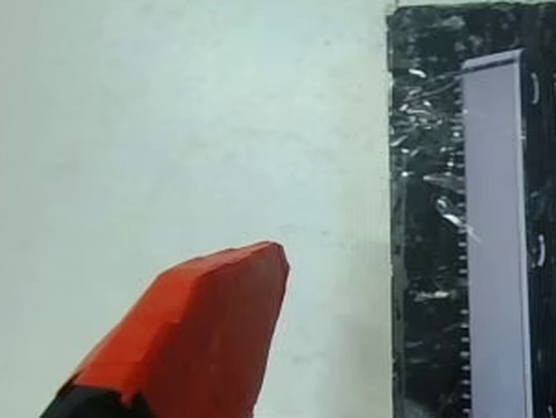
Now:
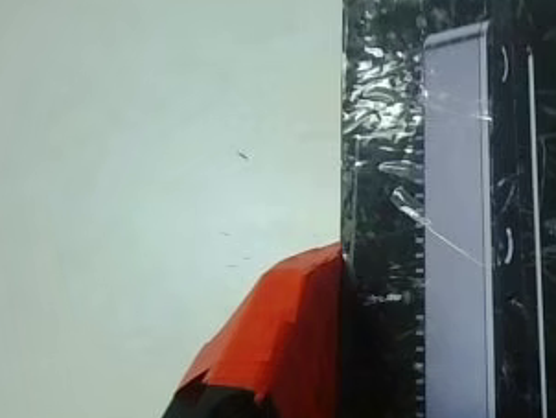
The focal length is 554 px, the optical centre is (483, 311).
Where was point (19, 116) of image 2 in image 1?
out of view
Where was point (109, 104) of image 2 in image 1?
out of view
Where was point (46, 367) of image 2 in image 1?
out of view
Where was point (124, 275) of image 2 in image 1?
out of view
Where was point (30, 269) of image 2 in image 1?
out of view
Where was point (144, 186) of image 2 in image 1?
out of view
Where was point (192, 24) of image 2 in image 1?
out of view
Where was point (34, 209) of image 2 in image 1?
out of view
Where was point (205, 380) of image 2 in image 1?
on the gripper
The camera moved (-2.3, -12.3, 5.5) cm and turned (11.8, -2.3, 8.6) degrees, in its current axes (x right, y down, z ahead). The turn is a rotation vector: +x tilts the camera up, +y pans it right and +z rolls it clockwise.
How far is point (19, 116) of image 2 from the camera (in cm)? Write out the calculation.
Match in image 1: out of view, so can't triangulate
Depth by eye: about 15.6 cm
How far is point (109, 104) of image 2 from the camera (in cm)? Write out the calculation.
Match in image 1: out of view, so can't triangulate
Depth by eye: about 15.4 cm
